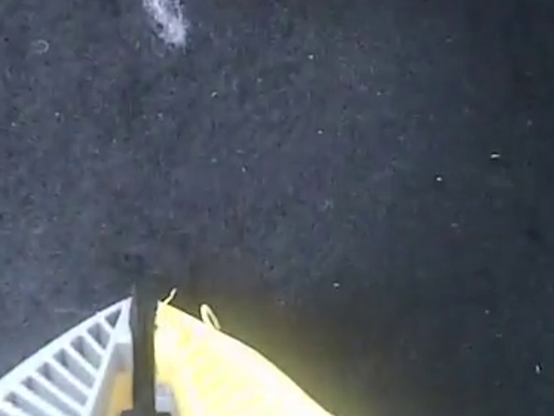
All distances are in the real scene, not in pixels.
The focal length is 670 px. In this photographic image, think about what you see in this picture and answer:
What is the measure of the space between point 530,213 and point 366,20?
0.174 feet

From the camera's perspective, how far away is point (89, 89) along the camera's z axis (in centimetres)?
13.7

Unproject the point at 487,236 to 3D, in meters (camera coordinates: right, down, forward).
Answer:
(0.044, 0.006, 0.146)

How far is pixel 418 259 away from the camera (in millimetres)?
143

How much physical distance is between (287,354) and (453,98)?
64mm

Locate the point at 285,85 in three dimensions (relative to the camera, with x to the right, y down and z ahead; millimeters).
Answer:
(2, -26, 142)

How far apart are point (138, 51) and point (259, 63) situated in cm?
2.5

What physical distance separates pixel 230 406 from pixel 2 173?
0.071 metres

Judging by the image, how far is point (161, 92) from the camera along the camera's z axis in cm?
13.9

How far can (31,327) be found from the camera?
0.131m

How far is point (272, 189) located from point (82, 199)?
0.039 metres

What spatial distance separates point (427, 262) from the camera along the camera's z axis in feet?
0.468

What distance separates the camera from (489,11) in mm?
150

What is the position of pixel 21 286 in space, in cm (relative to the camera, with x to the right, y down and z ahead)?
(-5.1, 1.6, 13.1)

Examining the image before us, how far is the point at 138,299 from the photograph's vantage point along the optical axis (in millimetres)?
133

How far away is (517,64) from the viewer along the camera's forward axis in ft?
0.491

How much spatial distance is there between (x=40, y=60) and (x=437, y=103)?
0.274 feet

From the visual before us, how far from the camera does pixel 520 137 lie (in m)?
0.148
